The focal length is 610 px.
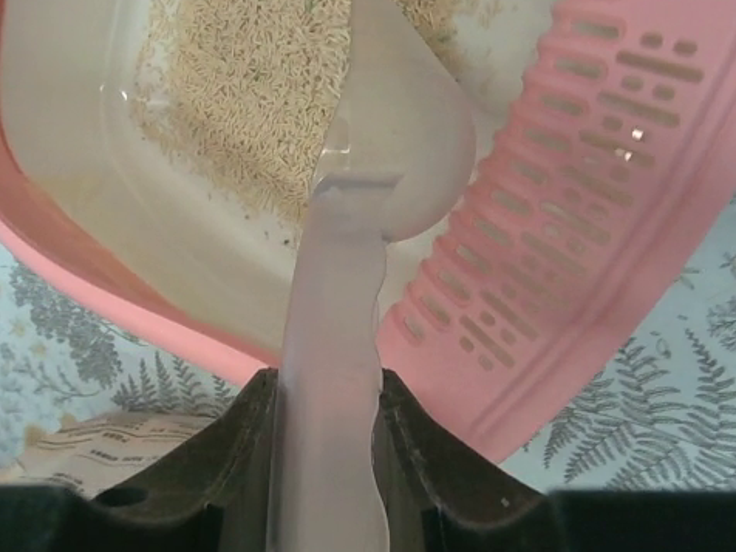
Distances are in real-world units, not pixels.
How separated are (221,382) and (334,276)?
0.933 ft

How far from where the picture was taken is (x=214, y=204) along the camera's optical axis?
0.387 meters

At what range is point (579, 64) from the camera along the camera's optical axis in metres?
0.202

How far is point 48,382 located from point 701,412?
47.2 cm

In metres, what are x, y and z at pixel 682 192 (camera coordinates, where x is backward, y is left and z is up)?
(-0.190, -0.095, 0.025)

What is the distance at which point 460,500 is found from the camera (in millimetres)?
71

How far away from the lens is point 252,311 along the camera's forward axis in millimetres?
325

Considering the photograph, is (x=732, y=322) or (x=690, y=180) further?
(x=732, y=322)

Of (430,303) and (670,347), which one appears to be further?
(670,347)

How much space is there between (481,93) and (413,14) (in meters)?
0.053

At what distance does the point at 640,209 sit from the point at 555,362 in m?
0.058

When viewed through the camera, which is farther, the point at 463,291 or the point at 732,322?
the point at 732,322

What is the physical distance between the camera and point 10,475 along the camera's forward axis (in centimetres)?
34.2

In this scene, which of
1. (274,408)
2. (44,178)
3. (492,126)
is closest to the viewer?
(274,408)

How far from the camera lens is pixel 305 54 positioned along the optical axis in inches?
13.02

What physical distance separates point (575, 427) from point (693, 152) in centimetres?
16.2

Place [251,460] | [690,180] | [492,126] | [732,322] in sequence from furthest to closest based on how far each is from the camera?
[492,126] → [732,322] → [690,180] → [251,460]

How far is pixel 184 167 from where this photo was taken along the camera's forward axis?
15.50 inches

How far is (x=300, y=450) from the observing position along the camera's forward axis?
0.117 metres

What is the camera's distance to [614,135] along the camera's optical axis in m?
0.196

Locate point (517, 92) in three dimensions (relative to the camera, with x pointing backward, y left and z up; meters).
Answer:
(-0.293, -0.070, 0.086)

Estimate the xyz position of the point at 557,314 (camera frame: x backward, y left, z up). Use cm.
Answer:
(-21.0, -6.4, -1.3)

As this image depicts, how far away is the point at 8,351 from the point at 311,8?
40.0 cm
